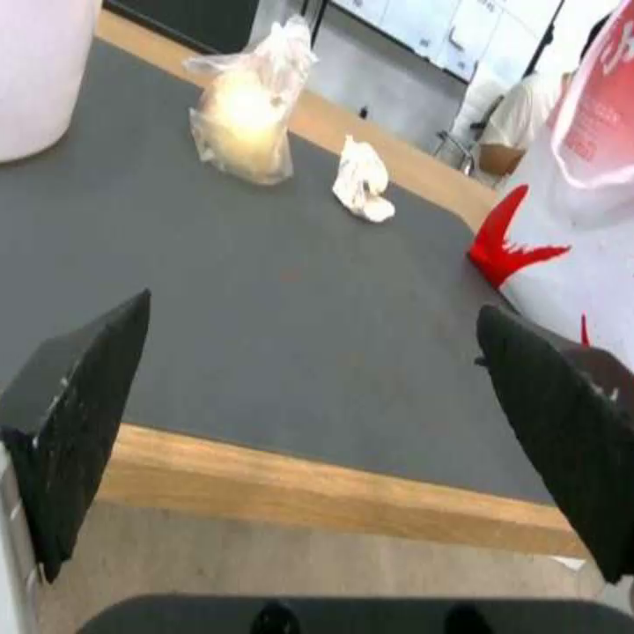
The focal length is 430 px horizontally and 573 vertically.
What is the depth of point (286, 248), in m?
0.322
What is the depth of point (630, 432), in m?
0.074
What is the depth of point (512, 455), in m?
0.275
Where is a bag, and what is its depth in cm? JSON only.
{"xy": [240, 117], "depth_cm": 34.1}
